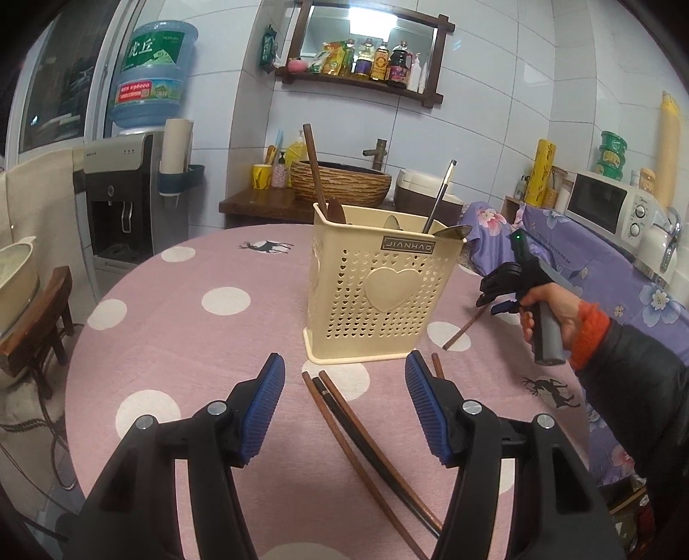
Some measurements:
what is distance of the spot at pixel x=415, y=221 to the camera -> 28.6 centimetres
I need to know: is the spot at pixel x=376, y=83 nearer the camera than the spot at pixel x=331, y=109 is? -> Yes
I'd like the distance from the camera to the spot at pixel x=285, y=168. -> 103.0 centimetres
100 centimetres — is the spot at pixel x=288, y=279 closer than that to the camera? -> Yes
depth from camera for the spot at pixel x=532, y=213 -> 97.5 centimetres
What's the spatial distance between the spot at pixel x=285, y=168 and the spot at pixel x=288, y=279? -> 80.6 centimetres
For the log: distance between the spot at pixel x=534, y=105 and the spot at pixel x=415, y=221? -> 148.4 centimetres
